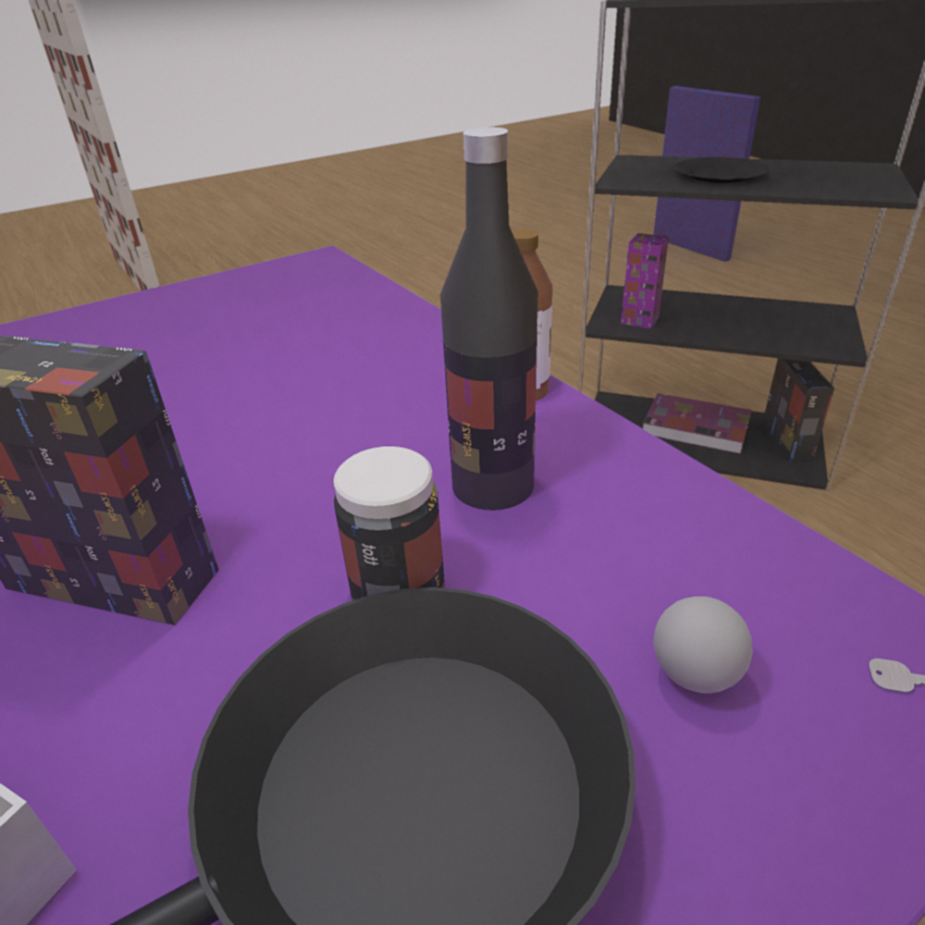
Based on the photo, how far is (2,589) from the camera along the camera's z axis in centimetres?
56.8

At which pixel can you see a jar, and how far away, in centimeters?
(388,522), 46.5 centimeters

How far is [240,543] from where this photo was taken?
60.2cm

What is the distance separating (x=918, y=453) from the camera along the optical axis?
1718 millimetres

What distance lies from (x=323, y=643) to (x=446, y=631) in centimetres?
8.3

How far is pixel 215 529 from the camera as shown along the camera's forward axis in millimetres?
618

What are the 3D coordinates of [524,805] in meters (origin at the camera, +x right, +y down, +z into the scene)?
(0.035, 0.195, 0.402)

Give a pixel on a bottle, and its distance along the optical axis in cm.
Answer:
(489,340), 52.9 cm

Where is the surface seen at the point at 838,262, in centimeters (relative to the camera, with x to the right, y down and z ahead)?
(146.9, -78.2, 276.1)

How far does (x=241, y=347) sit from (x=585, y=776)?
703 millimetres

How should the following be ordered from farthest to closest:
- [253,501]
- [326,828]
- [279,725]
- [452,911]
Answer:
[253,501] > [279,725] > [326,828] > [452,911]

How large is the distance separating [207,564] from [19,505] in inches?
5.34

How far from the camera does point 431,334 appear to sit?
923 millimetres

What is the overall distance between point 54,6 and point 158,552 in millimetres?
2483

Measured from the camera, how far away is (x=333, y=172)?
430.8cm

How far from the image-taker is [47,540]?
20.10 inches

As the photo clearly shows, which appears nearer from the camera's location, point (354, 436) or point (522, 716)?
point (522, 716)

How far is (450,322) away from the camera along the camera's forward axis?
53.6 centimetres
